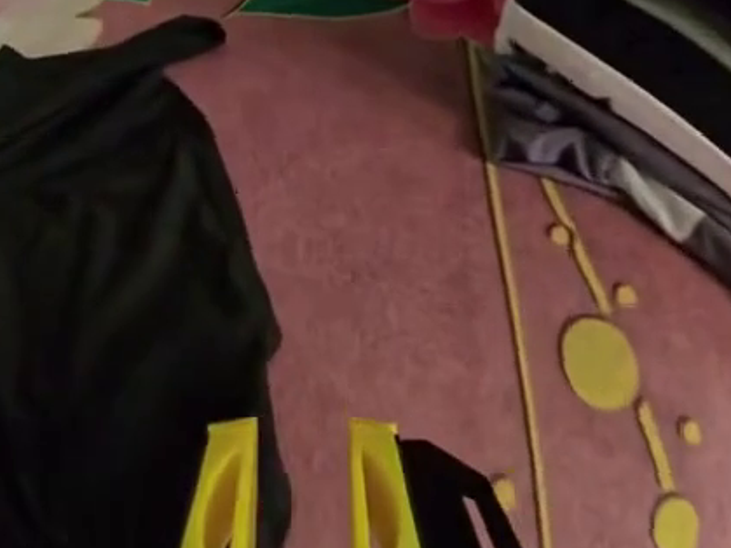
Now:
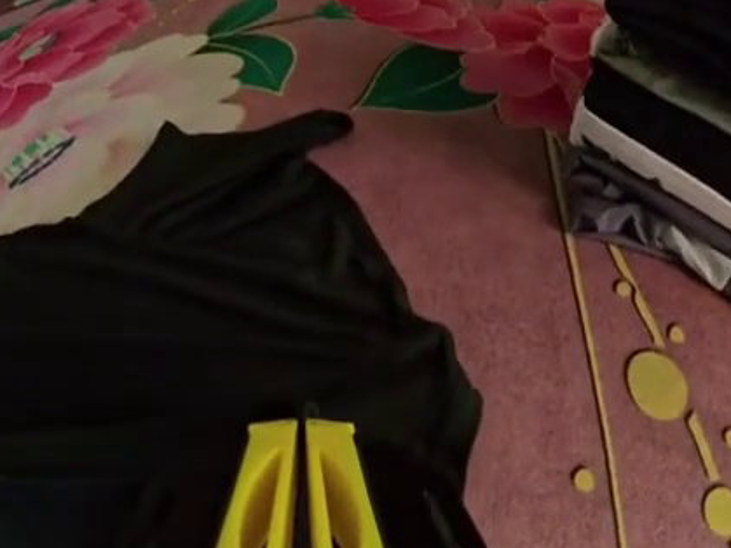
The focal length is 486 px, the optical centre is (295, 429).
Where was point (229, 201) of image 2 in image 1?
[62, 135]
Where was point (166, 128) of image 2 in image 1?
[2, 52]
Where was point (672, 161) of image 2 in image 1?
[629, 76]
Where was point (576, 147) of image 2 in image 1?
[503, 55]
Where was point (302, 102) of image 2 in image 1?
[169, 10]
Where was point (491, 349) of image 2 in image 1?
[381, 317]
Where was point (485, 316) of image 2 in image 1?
[376, 272]
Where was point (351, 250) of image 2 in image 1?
[203, 188]
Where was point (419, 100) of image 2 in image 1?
[313, 4]
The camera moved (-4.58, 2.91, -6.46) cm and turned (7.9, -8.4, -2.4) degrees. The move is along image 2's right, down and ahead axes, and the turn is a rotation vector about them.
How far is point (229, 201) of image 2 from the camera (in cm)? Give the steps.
Same point in image 1: (62, 135)
Lens distortion: too large to triangulate
Depth by eye ≈ 35.7 cm
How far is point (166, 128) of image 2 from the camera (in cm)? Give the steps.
Same point in image 1: (2, 52)
Lens distortion: too large to triangulate
Depth by eye ≈ 39.2 cm
